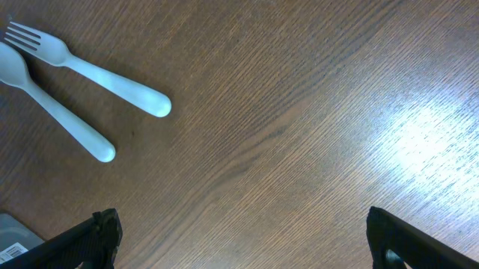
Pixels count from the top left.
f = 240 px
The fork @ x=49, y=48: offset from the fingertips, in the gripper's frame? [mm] Left 176 millimetres, then up 50 millimetres, then forward 163 millimetres
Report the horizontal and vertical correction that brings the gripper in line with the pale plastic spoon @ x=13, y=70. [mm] Left 213 millimetres, then up 31 millimetres
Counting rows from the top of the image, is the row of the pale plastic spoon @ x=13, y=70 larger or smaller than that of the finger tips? Smaller
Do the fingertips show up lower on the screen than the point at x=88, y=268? No
